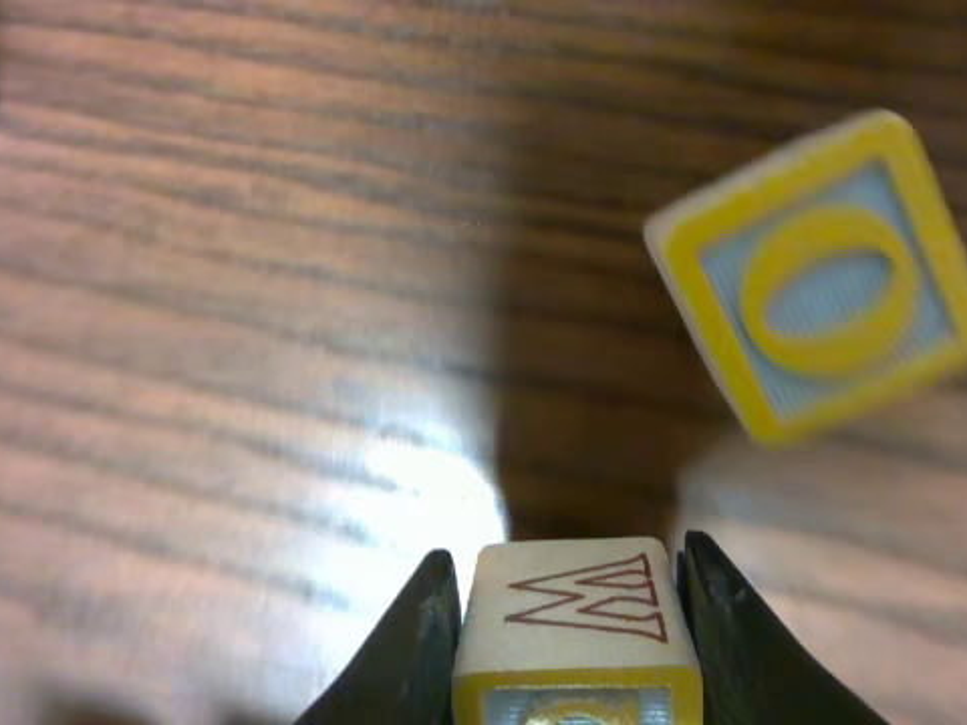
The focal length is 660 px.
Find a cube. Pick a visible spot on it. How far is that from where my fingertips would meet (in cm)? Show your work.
Where the fingertips would meet: pixel (550, 599), depth ≈ 9.5 cm
Cube: pixel (806, 252), depth ≈ 7.3 cm
Forward = object depth − fingertip depth = 7.3 − 9.5 = -2.2 cm
Right of the fingertips ≈ 2.9 cm
Down from the fingertips ≈ -4.7 cm
Distance = √(forward² + right² + down²) = √((-2.2)² + 2.9² + (-4.7)²) = 5.9 cm
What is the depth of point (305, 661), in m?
0.126
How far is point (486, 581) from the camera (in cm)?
9.2
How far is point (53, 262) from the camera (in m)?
0.111
